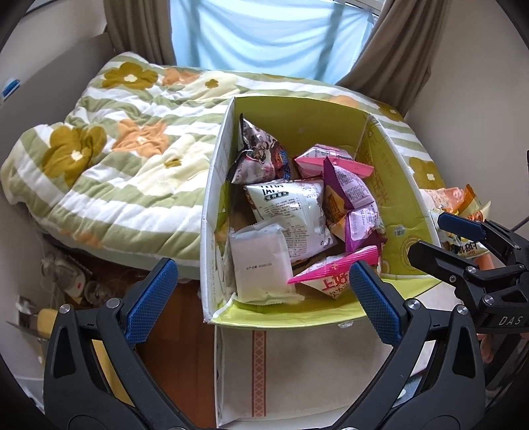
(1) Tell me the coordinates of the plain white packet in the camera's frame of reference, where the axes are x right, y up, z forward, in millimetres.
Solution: (-3, -69, 219)
